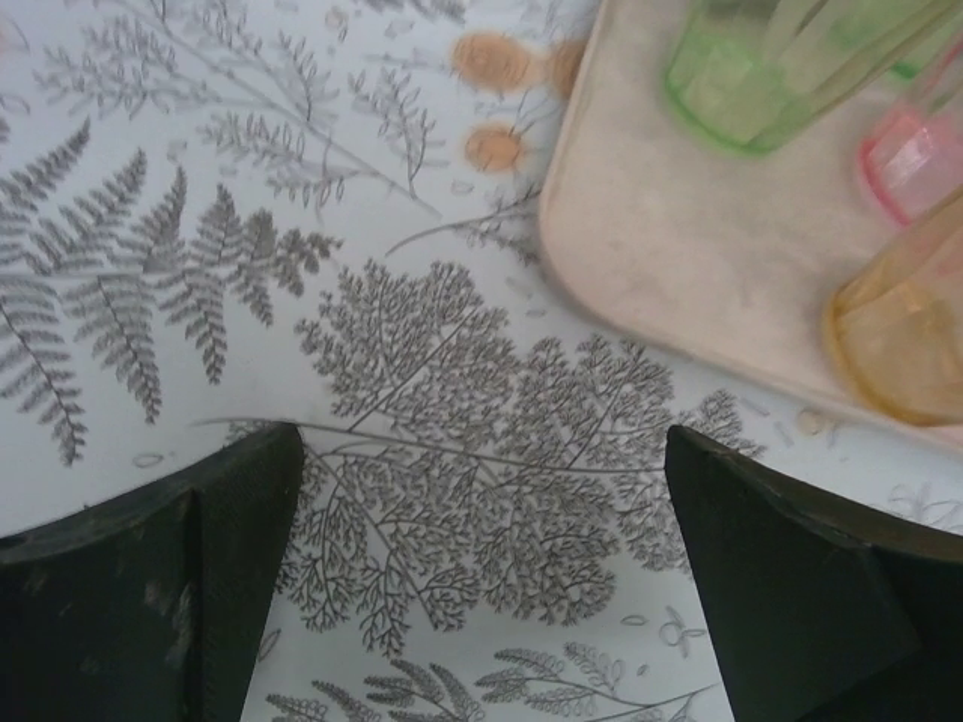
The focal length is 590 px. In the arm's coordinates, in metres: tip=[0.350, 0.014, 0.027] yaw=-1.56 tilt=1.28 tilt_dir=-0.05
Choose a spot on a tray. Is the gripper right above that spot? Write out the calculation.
Tray: pixel (713, 254)
Where the gripper would land: (469, 451)
Error right in the picture ≈ 0.082 m
Error up in the picture ≈ 0.071 m
Picture right, in the arm's axes = (cos(yaw), sin(yaw)) = (cos(-1.56), sin(-1.56)) = (0.011, -1.000)
Picture up, in the arm's axes = (-sin(yaw), cos(yaw)) = (1.000, 0.011)
Move = error right × picture right + error up × picture up = 0.082 × (0.011, -1.000) + 0.071 × (1.000, 0.011) = (0.072, -0.081) m
New position = tip + move = (0.350, 0.014) + (0.072, -0.081) = (0.422, -0.067) m
Distance to move = √(0.072² + (-0.081)²) = 0.108 m
Lined up (within 0.02 m)? 0.108 ≥ 0.02, so no
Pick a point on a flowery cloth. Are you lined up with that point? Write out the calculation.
Flowery cloth: pixel (268, 202)
Where the gripper would land: (469, 451)
Error right in the picture ≈ -0.063 m
Error up in the picture ≈ 0.073 m
Picture right, in the arm's axes = (cos(yaw), sin(yaw)) = (cos(-1.56), sin(-1.56)) = (0.011, -1.000)
Picture up, in the arm's axes = (-sin(yaw), cos(yaw)) = (1.000, 0.011)
Move = error right × picture right + error up × picture up = -0.063 × (0.011, -1.000) + 0.073 × (1.000, 0.011) = (0.072, 0.064) m
New position = tip + move = (0.350, 0.014) + (0.072, 0.064) = (0.422, 0.078) m
Distance to move = √(0.072² + 0.064²) = 0.096 m
Lined up (within 0.02 m)? 0.096 ≥ 0.02, so no
